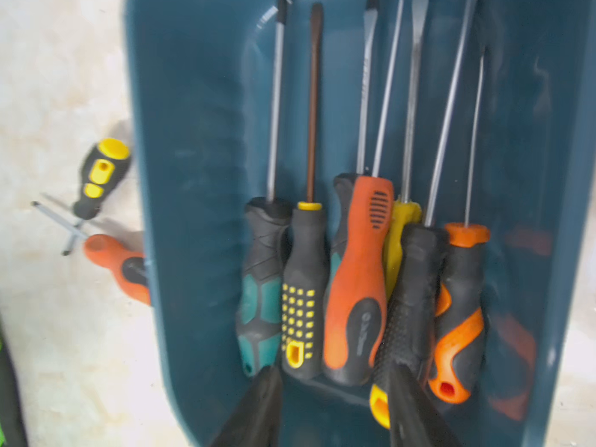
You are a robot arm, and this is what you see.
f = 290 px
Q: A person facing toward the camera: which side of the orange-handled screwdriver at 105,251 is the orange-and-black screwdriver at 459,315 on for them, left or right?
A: left
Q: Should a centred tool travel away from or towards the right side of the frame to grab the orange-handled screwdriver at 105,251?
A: away from
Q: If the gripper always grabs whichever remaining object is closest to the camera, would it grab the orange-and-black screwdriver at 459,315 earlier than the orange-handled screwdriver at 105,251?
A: yes
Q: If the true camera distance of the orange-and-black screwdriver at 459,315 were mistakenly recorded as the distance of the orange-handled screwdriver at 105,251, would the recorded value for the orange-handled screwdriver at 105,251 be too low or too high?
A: too low
